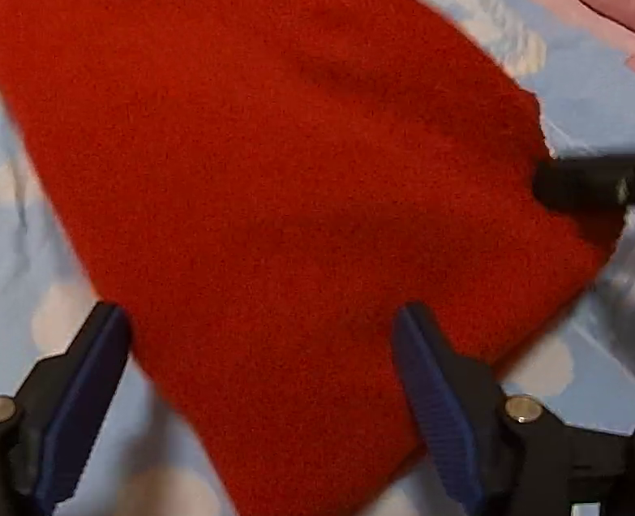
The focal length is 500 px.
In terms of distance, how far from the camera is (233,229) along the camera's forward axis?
14.0 centimetres

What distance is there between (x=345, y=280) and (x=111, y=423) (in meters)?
0.083

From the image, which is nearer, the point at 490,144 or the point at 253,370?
the point at 253,370

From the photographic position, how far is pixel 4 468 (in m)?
0.060

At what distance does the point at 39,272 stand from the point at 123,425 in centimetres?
6.8

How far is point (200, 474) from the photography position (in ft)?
0.444

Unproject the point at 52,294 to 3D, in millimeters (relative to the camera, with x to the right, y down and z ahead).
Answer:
(-94, 16, 159)

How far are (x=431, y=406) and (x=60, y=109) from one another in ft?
0.508

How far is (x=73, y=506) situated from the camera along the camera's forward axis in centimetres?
11.8

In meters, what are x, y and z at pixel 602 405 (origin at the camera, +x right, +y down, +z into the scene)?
(0.106, 0.058, 0.157)

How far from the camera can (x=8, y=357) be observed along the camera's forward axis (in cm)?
14.0

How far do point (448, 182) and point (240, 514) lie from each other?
0.398 feet

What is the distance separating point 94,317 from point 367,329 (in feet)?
0.231

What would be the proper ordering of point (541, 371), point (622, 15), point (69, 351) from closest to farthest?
point (69, 351)
point (541, 371)
point (622, 15)

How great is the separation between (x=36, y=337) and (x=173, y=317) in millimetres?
60

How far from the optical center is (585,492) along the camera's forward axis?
71 millimetres

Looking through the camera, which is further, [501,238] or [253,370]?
[501,238]

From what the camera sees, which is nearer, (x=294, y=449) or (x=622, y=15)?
(x=294, y=449)

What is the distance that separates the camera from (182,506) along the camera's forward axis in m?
0.128

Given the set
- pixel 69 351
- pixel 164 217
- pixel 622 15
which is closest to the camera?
pixel 69 351

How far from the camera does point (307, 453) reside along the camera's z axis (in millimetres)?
118

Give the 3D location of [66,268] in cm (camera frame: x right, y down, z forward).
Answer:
(-9.2, 0.6, 16.7)

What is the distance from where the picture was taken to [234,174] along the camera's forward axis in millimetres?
148
